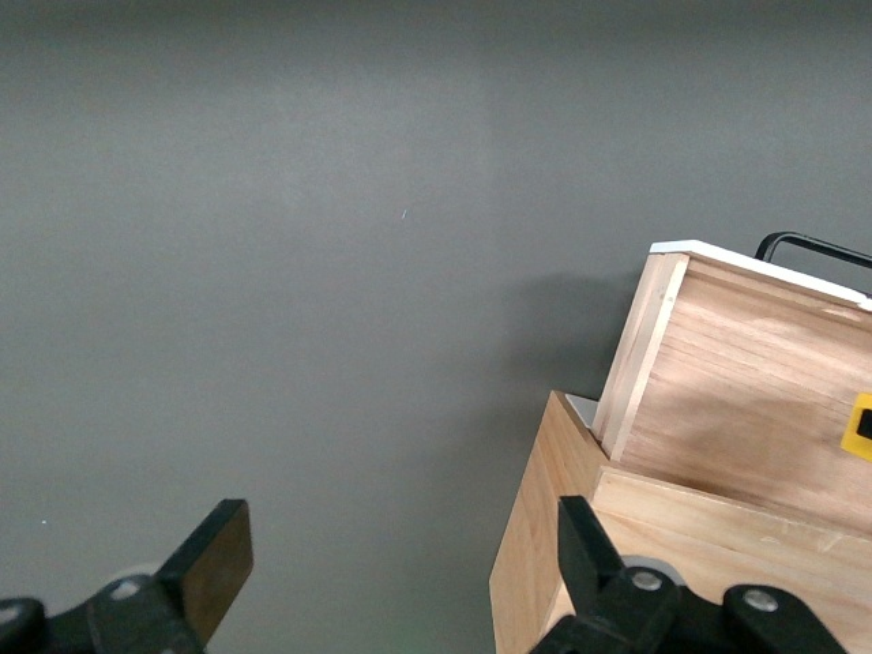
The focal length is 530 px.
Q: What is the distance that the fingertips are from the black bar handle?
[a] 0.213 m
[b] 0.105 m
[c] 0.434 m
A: [c]
